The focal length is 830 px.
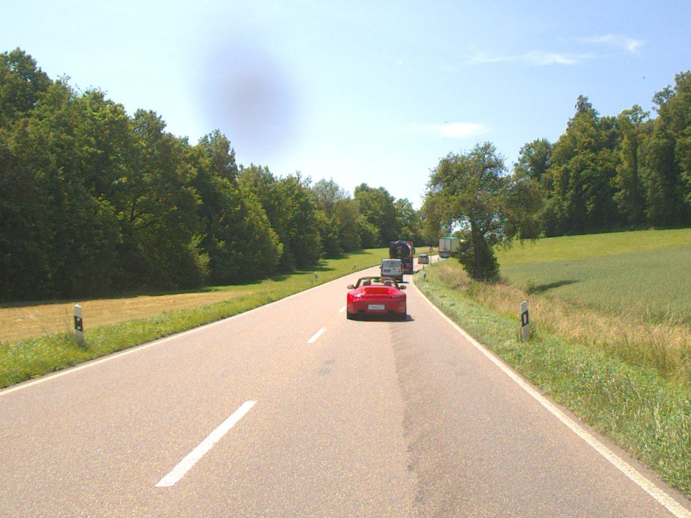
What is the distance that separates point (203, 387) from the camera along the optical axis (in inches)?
451

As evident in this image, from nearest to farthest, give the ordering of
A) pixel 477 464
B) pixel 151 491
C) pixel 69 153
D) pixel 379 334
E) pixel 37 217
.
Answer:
pixel 151 491, pixel 477 464, pixel 379 334, pixel 37 217, pixel 69 153

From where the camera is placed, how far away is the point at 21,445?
778 centimetres

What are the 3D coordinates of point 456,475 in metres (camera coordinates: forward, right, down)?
(6.35, 0.86, 1.59)

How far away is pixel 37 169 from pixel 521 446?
68.7 m

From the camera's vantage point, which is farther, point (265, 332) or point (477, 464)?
point (265, 332)

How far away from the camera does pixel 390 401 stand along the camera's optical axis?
389 inches

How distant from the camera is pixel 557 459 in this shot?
6872 mm

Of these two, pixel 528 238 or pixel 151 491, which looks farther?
pixel 528 238

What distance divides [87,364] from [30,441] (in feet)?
23.4

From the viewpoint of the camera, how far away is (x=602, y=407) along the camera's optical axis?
29.0ft

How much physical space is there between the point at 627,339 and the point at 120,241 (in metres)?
67.6

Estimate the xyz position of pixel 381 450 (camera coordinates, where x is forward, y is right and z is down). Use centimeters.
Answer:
(711, 31, 157)

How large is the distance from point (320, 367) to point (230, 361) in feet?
6.24

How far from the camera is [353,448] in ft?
23.8

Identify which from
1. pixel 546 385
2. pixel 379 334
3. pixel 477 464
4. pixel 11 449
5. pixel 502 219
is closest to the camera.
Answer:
pixel 477 464

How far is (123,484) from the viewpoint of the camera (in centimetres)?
607

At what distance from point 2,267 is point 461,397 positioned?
6284 cm

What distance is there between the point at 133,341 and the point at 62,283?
59.3 metres

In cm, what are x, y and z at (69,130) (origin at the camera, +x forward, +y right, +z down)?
(7889, -2546, -1132)

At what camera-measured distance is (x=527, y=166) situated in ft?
212

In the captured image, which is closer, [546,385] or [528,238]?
[546,385]

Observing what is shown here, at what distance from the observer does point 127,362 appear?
14897 mm
